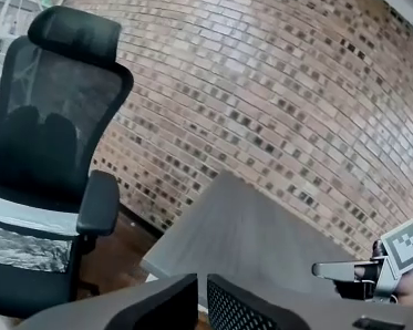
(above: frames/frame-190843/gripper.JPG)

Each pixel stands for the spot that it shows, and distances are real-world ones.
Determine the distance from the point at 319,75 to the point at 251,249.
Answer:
944 millimetres.
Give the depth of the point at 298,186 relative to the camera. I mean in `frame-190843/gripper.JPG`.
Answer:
879 millimetres.
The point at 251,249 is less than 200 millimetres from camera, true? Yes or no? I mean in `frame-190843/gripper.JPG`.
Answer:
No.
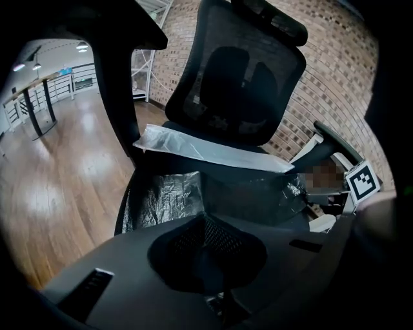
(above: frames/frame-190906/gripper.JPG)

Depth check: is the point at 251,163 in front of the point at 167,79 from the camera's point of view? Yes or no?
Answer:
Yes.
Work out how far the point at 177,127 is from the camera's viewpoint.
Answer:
317 millimetres.
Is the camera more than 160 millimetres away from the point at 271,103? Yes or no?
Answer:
Yes.
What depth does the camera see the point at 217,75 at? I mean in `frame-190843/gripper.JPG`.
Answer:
909 millimetres.
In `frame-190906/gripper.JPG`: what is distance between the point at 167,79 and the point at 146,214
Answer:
1756 millimetres.
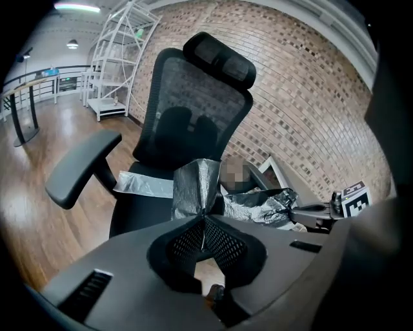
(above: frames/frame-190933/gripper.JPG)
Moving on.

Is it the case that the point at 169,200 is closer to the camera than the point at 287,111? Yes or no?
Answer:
Yes.
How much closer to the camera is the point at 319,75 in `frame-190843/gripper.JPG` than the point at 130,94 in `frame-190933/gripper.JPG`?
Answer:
534 millimetres.
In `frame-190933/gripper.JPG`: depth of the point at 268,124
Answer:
823 millimetres.
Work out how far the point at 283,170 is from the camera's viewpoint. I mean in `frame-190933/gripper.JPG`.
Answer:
541 millimetres.
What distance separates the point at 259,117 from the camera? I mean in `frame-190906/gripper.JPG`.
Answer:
353 millimetres.
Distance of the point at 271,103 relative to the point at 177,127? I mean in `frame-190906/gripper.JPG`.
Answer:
383 millimetres.
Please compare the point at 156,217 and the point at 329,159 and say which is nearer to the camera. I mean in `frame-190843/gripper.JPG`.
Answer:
The point at 329,159.
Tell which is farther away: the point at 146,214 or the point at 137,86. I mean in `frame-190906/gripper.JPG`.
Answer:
The point at 137,86.
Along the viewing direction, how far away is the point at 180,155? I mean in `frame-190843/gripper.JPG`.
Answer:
1036 millimetres.
